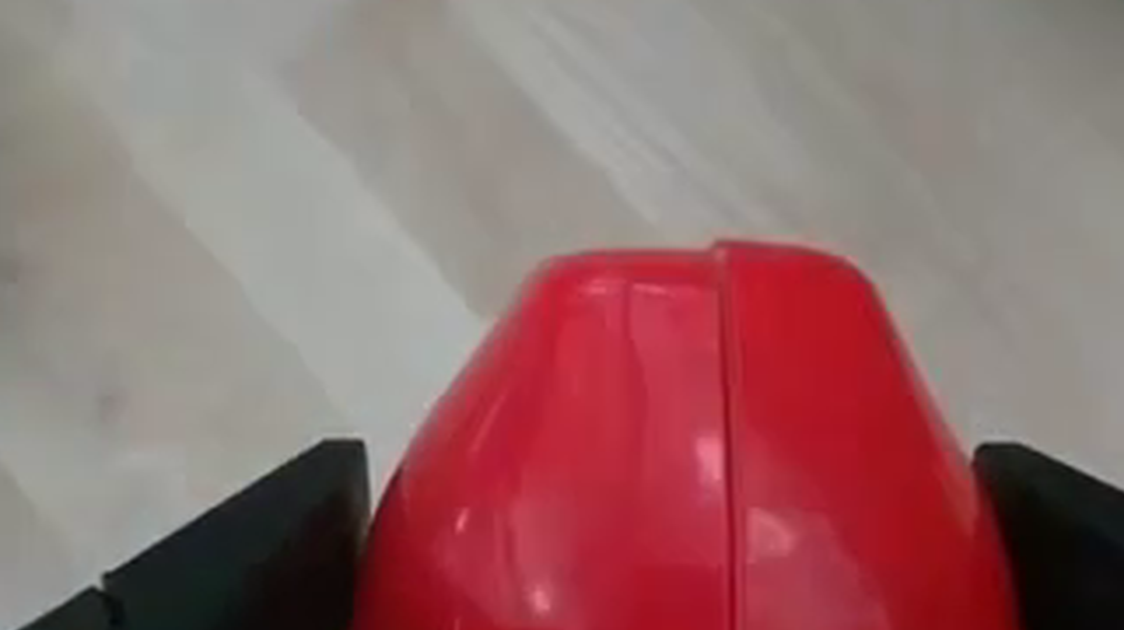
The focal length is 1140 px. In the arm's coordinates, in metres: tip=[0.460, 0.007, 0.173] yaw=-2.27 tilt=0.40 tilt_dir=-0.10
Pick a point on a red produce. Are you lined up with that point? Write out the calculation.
Red produce: at (681, 586)
Going straight down, the gripper lands at: (691, 506)
Offset right in the image ≈ 0.004 m
Offset up in the image ≈ 0.000 m
Image right, in the arm's axes = (cos(yaw), sin(yaw)) = (cos(-2.27), sin(-2.27)) = (-0.644, -0.765)
Image up, in the arm's axes = (-sin(yaw), cos(yaw)) = (0.765, -0.644)
Move = offset right × image right + offset up × image up = 0.004 × (-0.644, -0.765) + 0.000 × (0.765, -0.644) = (-0.003, -0.003) m
Target = tip + move = (0.460, 0.007) + (-0.003, -0.003) = (0.457, 0.004) m
Length of the move = √((-0.003)² + (-0.003)²) = 0.004 m
Lined up (within 0.02 m)? 0.004 < 0.02, so yes
